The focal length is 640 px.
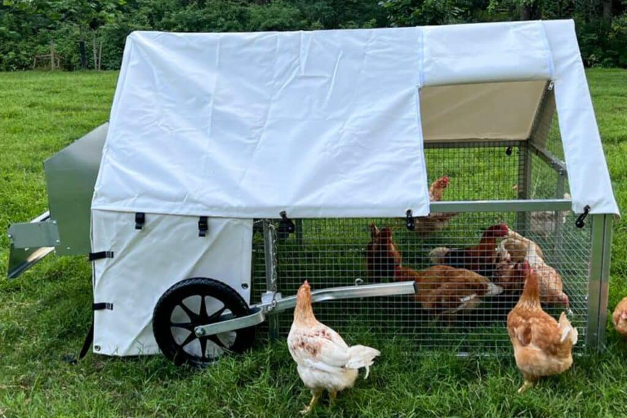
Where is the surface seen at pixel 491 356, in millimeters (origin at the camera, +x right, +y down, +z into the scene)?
(940, 777, 3350)

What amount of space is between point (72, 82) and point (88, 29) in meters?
7.34

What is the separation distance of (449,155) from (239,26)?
738 inches

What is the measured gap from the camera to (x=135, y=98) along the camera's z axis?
11.5 feet

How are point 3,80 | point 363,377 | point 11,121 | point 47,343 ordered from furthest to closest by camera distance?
point 3,80 > point 11,121 > point 47,343 > point 363,377

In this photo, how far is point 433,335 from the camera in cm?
361

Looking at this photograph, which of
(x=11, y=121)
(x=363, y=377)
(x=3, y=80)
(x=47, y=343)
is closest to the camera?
(x=363, y=377)

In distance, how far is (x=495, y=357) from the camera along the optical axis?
11.0ft

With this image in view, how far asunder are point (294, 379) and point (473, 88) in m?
2.34

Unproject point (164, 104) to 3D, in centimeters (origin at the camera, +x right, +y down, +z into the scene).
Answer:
(-82, -57, 349)

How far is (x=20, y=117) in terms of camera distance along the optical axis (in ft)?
33.2

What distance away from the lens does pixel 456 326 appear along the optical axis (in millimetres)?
3668

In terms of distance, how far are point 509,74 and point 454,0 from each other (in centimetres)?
1024

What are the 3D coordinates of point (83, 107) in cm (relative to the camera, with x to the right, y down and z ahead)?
(-402, -178, 1111)

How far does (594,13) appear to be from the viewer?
20359 millimetres

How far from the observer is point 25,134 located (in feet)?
30.0

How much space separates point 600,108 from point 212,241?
8.98 meters

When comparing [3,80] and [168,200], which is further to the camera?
[3,80]

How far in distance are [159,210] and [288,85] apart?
97cm

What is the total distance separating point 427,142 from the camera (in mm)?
4844

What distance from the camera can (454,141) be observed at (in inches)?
189

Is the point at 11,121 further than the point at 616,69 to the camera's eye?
No
